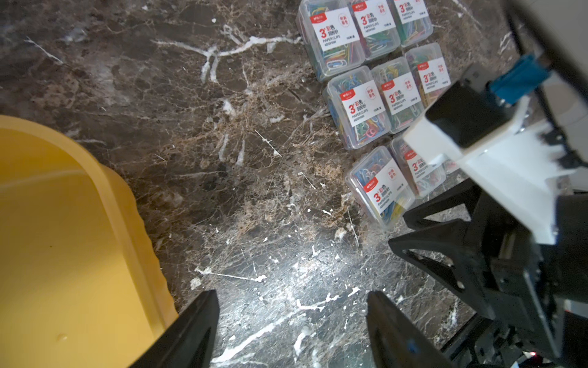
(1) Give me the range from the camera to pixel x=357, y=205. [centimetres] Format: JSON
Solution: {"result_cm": 23.2}
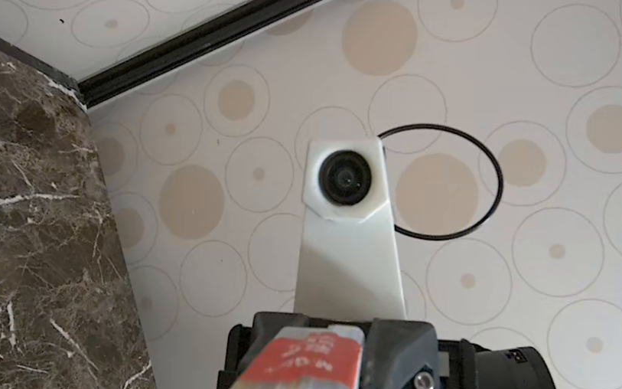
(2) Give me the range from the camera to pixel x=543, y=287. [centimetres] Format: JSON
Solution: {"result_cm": 67.0}
